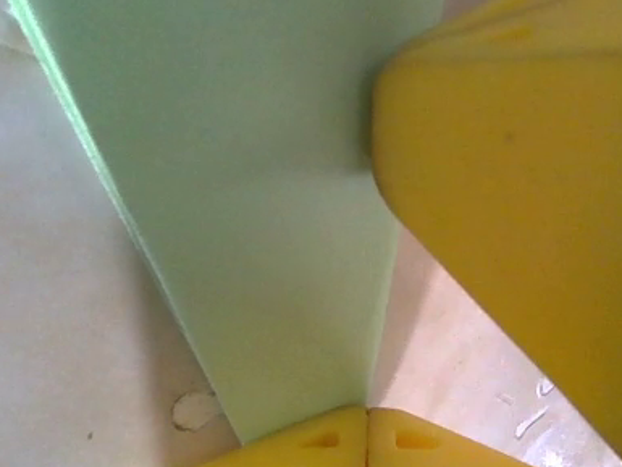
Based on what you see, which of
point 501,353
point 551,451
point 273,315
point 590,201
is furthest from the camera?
point 551,451

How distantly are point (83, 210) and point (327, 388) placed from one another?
0.04 m

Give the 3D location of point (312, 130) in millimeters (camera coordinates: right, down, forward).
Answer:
(0, -10, 63)

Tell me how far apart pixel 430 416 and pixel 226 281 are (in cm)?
5.5

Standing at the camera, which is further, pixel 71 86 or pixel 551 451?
pixel 551 451

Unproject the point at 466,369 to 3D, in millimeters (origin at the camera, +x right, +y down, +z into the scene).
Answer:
(27, 23, 108)

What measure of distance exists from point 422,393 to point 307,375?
30mm

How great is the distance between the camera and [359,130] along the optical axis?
6.6 centimetres

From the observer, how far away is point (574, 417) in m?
0.14

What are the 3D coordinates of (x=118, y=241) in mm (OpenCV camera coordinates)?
(-18, 1, 63)

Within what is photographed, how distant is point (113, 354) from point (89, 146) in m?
0.02

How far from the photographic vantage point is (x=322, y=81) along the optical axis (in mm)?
61

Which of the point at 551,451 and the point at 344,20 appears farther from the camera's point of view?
the point at 551,451

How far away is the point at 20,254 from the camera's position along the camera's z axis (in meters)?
0.06

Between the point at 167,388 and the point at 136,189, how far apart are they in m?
0.03

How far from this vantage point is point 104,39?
0.05m

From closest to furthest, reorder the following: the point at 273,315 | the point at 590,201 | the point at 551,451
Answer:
the point at 590,201 < the point at 273,315 < the point at 551,451

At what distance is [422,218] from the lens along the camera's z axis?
0.06 meters

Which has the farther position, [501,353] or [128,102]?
[501,353]

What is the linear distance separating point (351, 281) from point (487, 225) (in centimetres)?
2.8

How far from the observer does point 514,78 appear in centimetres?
4.5

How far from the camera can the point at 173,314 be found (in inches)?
2.70

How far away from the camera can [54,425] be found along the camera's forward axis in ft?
0.21
